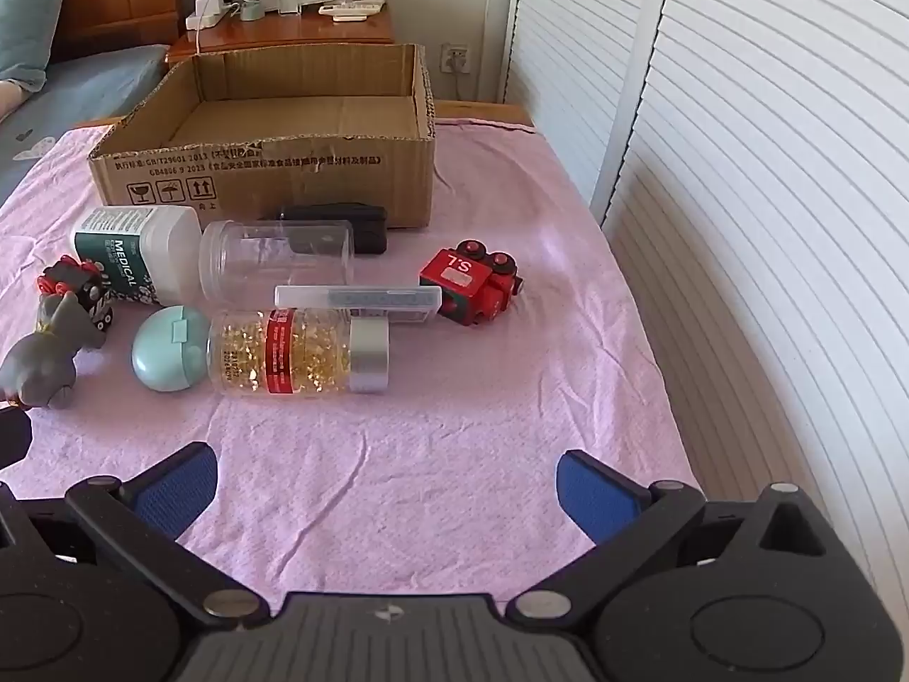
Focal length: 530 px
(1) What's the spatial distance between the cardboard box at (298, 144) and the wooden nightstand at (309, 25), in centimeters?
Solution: Close to 87.2 centimeters.
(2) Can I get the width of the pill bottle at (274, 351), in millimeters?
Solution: Somewhere near 43 millimeters.
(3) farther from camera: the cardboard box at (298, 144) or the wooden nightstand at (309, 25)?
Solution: Looks like the wooden nightstand.
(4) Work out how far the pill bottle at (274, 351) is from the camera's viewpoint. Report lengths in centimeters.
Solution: It's about 25.9 centimeters away.
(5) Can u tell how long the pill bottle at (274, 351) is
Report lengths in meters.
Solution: Somewhere around 0.092 meters.
